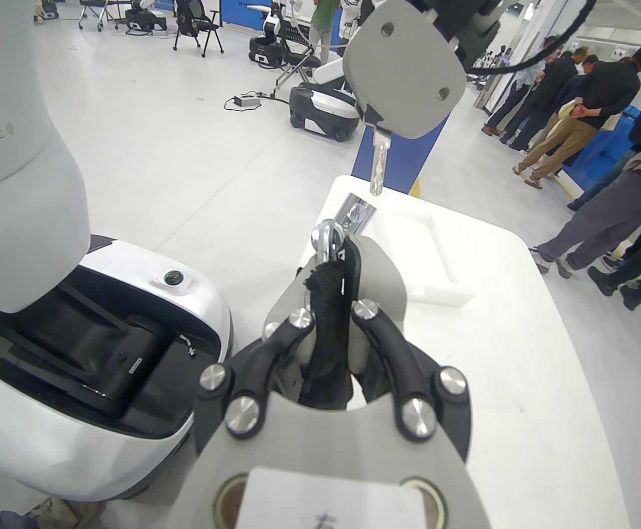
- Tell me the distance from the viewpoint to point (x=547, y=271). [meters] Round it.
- approx. 1.78 meters
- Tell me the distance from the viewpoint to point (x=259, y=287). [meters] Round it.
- approx. 1.15 meters
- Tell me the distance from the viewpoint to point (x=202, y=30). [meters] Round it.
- approx. 3.70 meters
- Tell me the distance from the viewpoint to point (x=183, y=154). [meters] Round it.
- approx. 1.79 meters
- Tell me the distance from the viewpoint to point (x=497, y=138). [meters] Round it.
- approx. 3.90 meters
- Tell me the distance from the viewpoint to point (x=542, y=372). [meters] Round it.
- approx. 0.41 meters
